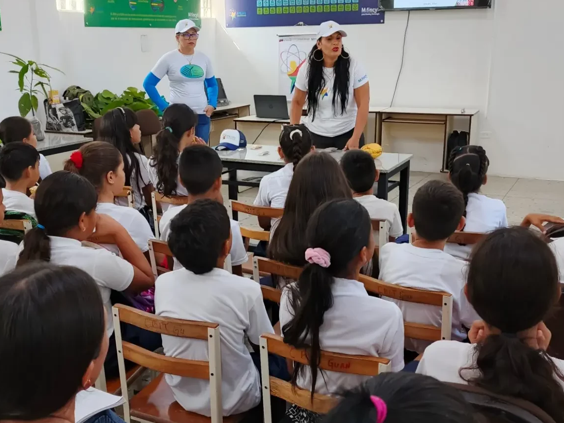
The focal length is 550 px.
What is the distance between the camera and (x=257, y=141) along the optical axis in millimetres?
7565

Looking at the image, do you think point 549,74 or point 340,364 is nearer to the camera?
point 340,364

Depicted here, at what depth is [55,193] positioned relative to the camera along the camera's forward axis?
5.96ft

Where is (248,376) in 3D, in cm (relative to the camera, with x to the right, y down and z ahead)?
(-10, 49, 164)

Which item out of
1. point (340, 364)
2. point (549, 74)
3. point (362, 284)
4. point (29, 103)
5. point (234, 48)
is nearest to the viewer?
point (340, 364)

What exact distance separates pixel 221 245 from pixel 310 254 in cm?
38

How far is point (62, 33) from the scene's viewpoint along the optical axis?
5550 mm

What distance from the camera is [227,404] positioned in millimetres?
1588

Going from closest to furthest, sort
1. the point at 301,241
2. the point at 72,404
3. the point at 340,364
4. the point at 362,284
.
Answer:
the point at 72,404 < the point at 340,364 < the point at 362,284 < the point at 301,241

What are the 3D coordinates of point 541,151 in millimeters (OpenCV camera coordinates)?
(2944, -686, 6235)

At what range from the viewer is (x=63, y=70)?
561 cm

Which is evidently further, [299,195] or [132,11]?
[132,11]

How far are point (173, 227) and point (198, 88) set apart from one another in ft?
10.8

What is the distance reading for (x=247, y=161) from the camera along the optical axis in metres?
3.74

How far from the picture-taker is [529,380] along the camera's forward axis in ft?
3.31

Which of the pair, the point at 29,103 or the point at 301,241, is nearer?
the point at 301,241

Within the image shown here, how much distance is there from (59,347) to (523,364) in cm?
81

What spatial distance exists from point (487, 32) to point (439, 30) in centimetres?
54

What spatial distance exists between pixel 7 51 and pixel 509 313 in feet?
17.1

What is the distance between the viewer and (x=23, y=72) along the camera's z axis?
15.7 feet

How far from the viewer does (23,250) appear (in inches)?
70.7

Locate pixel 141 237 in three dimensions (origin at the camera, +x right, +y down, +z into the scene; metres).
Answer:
(-0.62, 0.11, 2.41)

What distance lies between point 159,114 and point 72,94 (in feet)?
2.90
